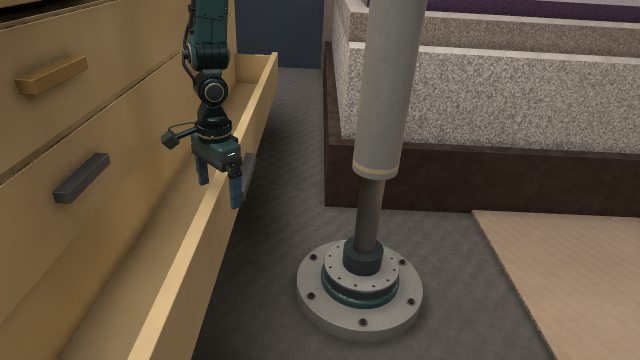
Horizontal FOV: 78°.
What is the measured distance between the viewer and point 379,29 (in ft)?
2.651

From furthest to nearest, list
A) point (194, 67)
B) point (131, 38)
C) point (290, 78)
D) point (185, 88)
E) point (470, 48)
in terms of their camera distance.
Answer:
point (290, 78)
point (470, 48)
point (185, 88)
point (131, 38)
point (194, 67)

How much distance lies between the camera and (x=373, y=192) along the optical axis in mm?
1017

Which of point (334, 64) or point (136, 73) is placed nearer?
point (136, 73)

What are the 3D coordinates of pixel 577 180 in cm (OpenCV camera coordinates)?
(100.3, 0.2, 155.4)

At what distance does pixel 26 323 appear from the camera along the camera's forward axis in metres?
0.587

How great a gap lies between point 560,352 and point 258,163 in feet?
4.502

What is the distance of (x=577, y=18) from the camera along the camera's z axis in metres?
1.538

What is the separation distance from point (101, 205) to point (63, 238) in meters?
0.124

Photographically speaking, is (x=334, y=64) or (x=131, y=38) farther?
(x=334, y=64)

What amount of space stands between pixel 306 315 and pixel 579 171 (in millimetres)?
1187

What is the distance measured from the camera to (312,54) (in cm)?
338.9

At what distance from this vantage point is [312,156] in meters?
2.004

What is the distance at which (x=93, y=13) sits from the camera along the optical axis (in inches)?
28.05

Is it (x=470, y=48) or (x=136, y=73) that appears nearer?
(x=136, y=73)

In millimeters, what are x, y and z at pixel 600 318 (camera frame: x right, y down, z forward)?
(817, 403, 1162)

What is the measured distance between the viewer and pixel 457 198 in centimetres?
159.7

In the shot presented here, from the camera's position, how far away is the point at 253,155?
45.64 inches

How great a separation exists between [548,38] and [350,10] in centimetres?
71.8

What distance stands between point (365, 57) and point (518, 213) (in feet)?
3.643

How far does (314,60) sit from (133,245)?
2.777 meters

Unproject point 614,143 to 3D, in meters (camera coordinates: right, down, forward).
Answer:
(1.129, -0.140, 1.529)

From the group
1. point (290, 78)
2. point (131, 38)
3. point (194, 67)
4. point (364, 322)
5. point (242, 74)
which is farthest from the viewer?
point (290, 78)
